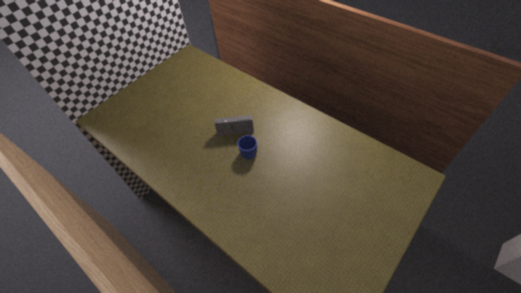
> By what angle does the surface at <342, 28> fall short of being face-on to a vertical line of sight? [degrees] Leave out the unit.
90
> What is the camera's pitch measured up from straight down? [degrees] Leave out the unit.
36
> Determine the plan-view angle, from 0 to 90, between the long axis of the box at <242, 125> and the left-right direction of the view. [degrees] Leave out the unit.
5
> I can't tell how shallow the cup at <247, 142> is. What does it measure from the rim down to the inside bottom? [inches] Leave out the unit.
2.1
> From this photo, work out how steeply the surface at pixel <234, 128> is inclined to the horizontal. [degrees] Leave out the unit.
90
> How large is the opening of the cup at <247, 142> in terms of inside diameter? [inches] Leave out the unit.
2.4
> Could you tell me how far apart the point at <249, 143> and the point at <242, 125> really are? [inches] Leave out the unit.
2.8
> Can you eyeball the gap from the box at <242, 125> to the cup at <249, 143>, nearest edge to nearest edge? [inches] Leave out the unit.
2.3
